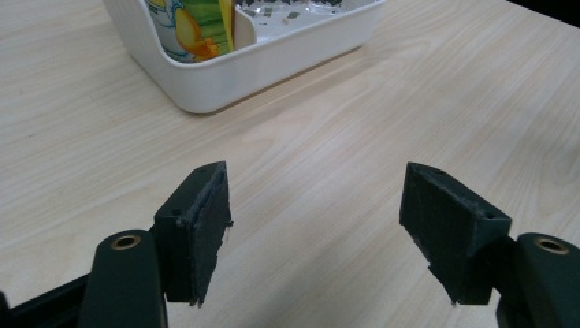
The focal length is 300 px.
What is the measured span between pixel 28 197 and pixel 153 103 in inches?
4.00

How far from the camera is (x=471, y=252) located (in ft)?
0.232

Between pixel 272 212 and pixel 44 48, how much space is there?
0.858 ft

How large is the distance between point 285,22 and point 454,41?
0.653 ft

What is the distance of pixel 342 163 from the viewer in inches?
8.37

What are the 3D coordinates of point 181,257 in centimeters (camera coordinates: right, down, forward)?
(-2.4, 2.1, 6.5)

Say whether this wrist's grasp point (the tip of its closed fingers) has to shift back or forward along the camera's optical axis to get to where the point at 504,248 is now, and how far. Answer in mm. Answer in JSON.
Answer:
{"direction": "back", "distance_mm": 44}

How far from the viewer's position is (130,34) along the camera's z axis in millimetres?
217

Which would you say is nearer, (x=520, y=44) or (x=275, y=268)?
(x=275, y=268)

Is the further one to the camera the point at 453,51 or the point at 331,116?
the point at 453,51

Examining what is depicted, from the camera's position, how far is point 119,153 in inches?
7.90

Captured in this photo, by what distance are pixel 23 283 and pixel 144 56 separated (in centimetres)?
15.7

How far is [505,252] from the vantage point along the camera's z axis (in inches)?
2.73

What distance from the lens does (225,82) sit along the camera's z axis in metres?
0.208

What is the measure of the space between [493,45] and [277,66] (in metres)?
0.275

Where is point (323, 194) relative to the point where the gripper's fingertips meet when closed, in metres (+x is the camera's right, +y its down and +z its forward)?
(0.012, 0.013, 0.081)

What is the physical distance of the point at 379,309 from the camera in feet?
0.506

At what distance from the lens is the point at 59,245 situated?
0.160 m

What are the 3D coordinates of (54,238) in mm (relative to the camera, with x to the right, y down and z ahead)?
(-129, 41, 161)

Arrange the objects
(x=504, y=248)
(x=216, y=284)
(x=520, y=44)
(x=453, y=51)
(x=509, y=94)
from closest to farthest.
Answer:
(x=504, y=248), (x=216, y=284), (x=509, y=94), (x=453, y=51), (x=520, y=44)

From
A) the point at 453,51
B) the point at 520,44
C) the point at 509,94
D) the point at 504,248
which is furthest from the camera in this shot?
the point at 520,44

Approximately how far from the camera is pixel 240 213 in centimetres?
18.1

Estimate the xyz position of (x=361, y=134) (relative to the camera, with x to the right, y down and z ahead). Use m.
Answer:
(0.056, -0.023, 0.232)

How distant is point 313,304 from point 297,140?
4.51 inches

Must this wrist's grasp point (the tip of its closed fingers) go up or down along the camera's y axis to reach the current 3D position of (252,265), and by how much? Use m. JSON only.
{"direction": "down", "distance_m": 0.048}

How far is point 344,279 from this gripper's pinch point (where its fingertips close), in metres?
0.077

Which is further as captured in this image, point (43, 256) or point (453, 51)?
point (453, 51)
